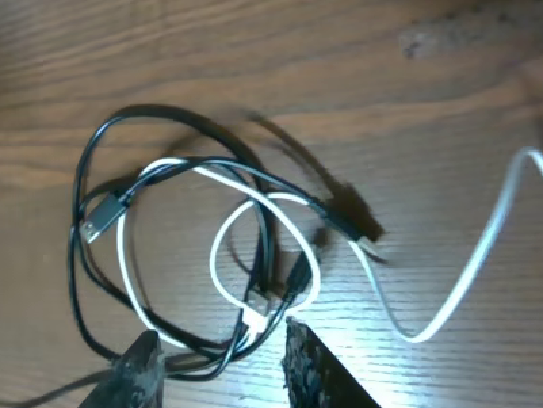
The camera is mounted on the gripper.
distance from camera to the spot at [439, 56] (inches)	8.8
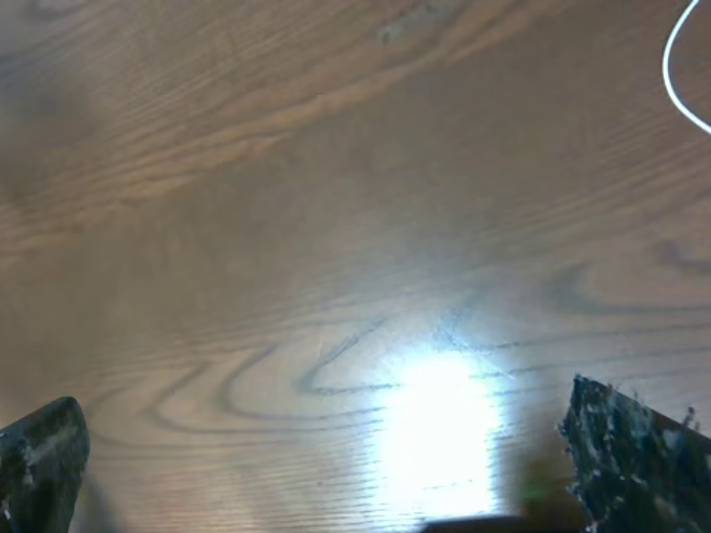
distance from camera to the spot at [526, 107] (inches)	14.7
